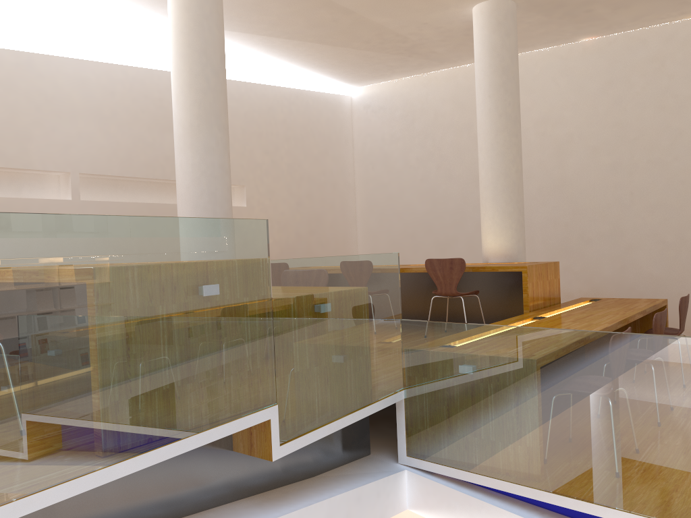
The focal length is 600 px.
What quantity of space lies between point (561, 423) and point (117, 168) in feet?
16.2

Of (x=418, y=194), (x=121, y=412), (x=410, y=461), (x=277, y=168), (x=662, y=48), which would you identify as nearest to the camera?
(x=121, y=412)

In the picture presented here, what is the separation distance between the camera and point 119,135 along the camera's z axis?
6.05m

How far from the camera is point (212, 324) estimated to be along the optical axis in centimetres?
219

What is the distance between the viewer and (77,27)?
5866mm

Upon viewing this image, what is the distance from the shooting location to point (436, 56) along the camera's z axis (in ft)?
24.8

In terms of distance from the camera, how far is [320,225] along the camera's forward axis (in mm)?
8464

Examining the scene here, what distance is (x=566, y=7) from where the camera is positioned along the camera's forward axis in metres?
6.04

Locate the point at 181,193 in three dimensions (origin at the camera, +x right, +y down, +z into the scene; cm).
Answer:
(-127, -51, 461)

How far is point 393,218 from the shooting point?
8702 mm

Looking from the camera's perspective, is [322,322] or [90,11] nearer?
[322,322]

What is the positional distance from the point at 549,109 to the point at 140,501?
6.57m

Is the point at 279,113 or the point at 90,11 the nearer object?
the point at 90,11

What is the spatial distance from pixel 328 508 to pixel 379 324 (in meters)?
0.95

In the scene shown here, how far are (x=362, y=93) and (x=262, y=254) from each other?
7.00 meters

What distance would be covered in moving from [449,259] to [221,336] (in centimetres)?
314

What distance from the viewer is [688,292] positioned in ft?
21.0

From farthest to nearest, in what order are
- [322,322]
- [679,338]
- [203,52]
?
1. [203,52]
2. [322,322]
3. [679,338]

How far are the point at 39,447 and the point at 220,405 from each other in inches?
26.8

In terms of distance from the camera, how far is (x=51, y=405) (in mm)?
1680

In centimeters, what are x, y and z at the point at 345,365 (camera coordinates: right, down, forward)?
(0, 51, 289)

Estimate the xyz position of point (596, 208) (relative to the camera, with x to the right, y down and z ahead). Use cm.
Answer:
(292, -59, 694)

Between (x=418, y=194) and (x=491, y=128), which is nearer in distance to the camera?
(x=491, y=128)
